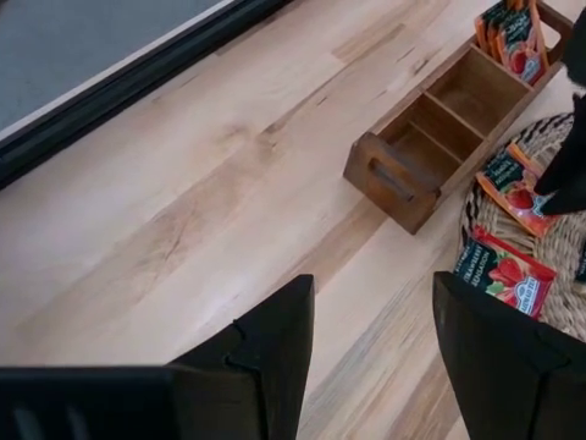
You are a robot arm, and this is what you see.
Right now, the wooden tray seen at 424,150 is 26.2 cm from the gripper tips.
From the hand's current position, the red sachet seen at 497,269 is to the right.
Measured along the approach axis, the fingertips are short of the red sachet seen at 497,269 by 18.3 cm.
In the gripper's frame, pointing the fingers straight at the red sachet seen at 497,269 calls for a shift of 11.2 cm right and 8.4 cm down.
